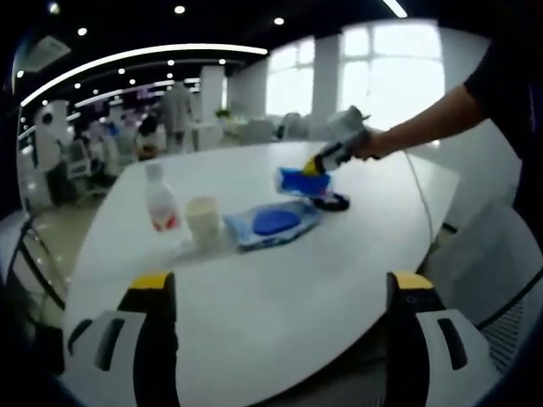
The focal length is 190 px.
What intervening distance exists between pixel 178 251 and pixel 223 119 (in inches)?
142.75

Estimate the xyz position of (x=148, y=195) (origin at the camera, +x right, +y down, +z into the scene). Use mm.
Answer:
(-196, -11, 252)

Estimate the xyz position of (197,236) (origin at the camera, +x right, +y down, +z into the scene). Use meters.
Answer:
(-0.134, 0.059, 0.317)

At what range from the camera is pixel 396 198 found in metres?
0.562

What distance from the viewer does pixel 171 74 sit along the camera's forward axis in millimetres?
4280

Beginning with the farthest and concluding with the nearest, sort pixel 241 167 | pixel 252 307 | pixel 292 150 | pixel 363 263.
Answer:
pixel 292 150
pixel 241 167
pixel 363 263
pixel 252 307

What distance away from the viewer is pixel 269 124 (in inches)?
62.85

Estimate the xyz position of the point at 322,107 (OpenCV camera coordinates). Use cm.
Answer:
(91.2, -172.9, 297.7)

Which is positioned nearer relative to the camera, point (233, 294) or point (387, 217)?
point (233, 294)

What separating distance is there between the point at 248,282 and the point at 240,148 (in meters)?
0.963

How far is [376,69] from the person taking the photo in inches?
73.67

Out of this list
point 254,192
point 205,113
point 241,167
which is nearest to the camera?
point 254,192

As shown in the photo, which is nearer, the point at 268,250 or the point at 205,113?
the point at 268,250

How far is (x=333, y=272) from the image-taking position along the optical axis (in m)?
0.292

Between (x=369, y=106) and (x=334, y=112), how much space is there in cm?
68.8

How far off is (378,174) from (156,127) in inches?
98.93

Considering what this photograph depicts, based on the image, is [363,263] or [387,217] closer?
[363,263]

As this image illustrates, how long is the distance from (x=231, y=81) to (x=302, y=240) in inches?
287.87

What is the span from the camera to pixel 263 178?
0.674 metres

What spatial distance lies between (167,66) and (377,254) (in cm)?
658.5

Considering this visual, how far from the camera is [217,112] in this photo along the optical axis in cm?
333.7

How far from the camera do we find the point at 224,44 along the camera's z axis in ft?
11.038

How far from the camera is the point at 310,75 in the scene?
9.821 ft
